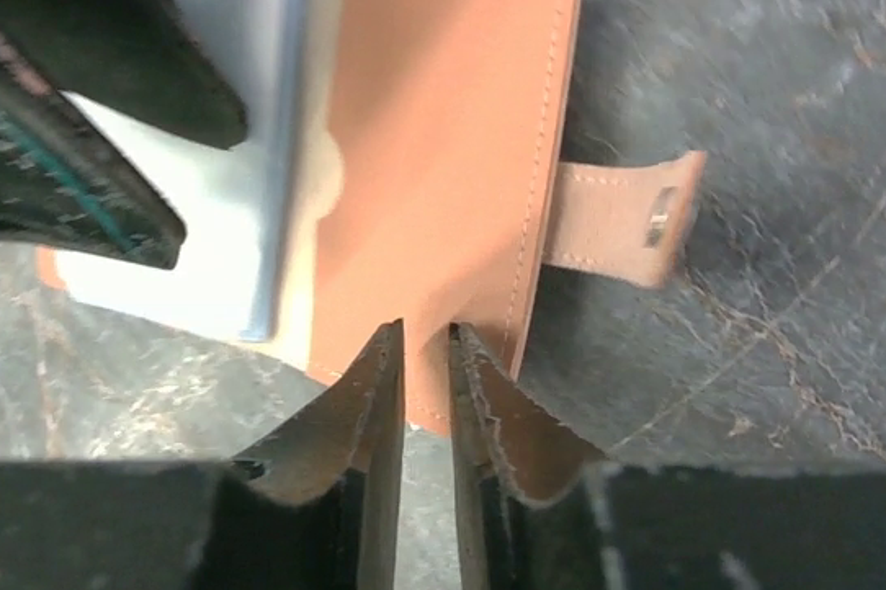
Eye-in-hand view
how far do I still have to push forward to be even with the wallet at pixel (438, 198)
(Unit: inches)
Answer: 1.1 inches
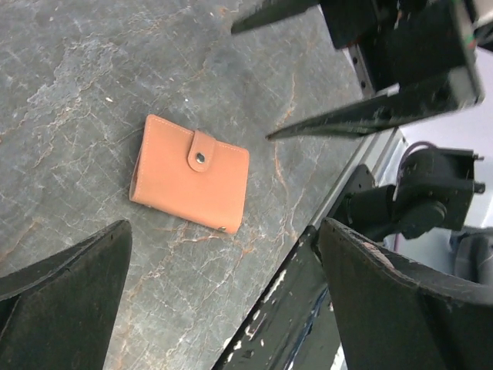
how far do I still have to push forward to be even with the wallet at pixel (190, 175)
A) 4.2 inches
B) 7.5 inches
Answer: A) 4.2 inches
